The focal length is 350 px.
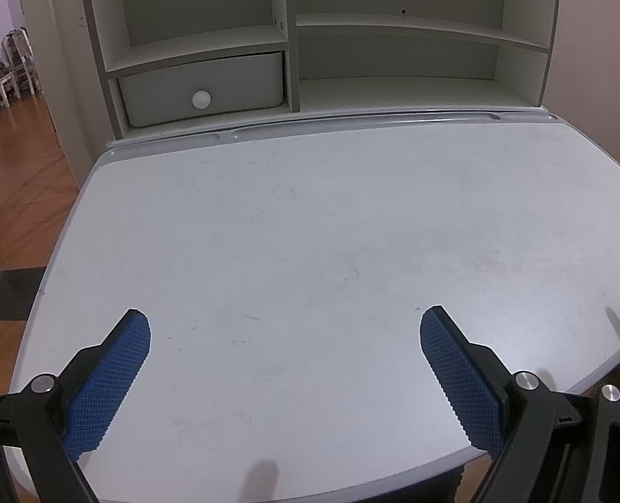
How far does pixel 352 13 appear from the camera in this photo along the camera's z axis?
47.5 centimetres

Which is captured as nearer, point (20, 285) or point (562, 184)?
point (562, 184)

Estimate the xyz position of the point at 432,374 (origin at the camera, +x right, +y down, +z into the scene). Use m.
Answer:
(0.075, 0.076, 0.194)

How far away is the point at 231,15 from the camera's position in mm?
442

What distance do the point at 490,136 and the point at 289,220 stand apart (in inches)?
12.79

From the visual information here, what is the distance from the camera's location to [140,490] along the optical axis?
0.450ft

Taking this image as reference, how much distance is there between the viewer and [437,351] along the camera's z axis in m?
0.105

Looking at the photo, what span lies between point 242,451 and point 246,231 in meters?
0.174

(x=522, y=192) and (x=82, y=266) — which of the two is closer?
(x=82, y=266)

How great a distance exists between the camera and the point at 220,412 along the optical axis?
176 mm

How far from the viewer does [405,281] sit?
0.801 ft

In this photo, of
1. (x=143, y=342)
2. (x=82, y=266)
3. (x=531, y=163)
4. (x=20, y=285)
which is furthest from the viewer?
(x=20, y=285)

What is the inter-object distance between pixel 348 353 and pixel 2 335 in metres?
1.315

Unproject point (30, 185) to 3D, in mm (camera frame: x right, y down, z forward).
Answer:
(-1657, -351, 1527)

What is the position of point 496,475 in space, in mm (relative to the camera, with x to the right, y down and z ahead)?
(35, 42, 47)

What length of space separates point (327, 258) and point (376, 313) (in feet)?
0.192

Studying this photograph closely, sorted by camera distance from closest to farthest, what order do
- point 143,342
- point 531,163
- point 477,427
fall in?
point 477,427 < point 143,342 < point 531,163

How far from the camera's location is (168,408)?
6.89 inches

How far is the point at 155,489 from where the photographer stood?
0.456ft

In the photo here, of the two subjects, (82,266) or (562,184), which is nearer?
(82,266)

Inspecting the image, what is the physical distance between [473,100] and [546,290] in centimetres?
41.2

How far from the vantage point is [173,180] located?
33.5cm

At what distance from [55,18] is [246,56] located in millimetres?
380
